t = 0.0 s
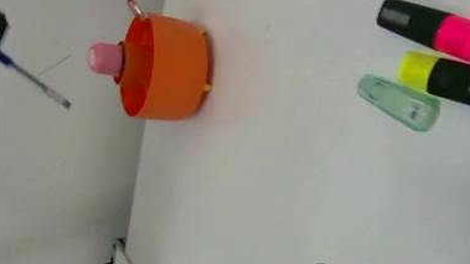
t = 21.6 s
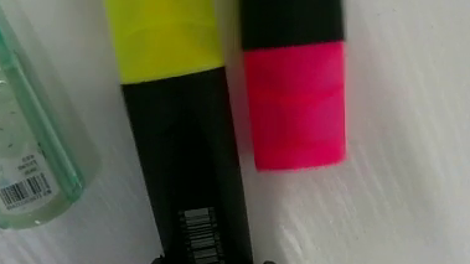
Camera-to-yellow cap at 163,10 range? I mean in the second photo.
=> Looks like 112 millimeters.
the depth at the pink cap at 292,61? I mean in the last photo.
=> 121 millimeters.
